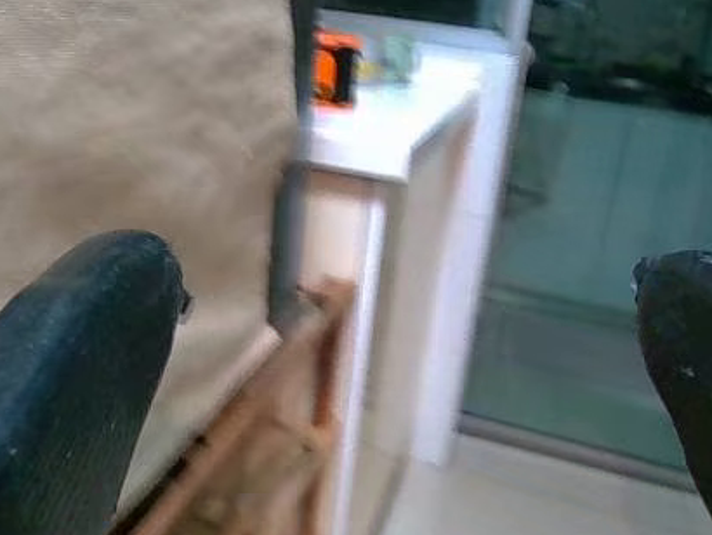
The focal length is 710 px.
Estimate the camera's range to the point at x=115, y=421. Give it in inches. 3.1 inches.
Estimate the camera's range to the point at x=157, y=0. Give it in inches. 12.6 inches.
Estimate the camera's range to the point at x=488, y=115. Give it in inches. 40.9 inches.
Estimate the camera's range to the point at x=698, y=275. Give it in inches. 3.2 inches.
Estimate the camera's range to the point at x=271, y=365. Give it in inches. 22.1 inches.
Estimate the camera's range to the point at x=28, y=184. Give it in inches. 10.8 inches.
